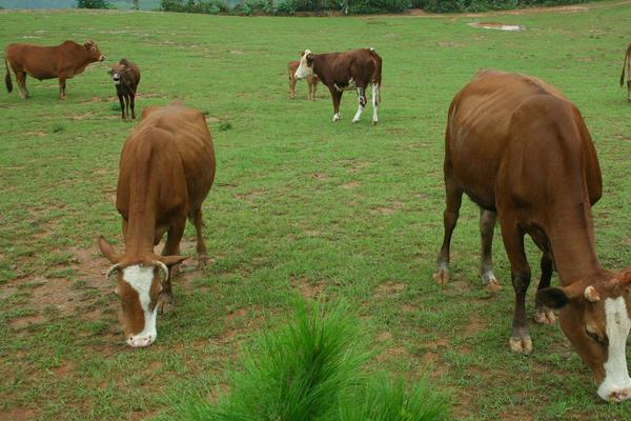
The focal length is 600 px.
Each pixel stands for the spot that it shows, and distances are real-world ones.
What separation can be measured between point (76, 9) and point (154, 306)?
1772 inches

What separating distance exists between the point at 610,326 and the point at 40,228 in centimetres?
693

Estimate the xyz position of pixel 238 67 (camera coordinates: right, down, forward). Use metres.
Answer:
(-3.13, -5.77, 24.36)

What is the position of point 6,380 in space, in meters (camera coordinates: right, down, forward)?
(-2.38, 1.31, 4.64)

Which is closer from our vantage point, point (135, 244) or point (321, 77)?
point (135, 244)

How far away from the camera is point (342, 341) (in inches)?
70.4

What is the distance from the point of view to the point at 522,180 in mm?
4598

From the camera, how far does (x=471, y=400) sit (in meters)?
4.20

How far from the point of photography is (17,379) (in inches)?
183

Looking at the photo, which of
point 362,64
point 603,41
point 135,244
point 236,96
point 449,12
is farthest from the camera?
point 449,12

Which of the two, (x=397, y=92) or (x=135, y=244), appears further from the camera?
(x=397, y=92)

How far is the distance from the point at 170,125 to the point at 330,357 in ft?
16.4

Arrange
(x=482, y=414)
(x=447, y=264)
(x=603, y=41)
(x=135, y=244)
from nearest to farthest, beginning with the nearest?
(x=482, y=414) → (x=135, y=244) → (x=447, y=264) → (x=603, y=41)

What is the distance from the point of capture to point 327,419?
1.70 m

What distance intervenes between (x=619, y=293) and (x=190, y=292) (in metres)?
4.03

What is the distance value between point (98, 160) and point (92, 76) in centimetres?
1331

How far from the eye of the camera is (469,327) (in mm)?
5273

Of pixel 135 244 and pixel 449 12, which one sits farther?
pixel 449 12

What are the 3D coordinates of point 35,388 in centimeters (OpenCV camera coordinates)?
(-210, 134, 452)

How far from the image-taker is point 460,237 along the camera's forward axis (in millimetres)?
7391

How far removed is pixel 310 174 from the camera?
10250mm

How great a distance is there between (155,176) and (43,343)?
1.73 metres

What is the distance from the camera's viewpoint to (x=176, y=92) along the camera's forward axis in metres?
19.3
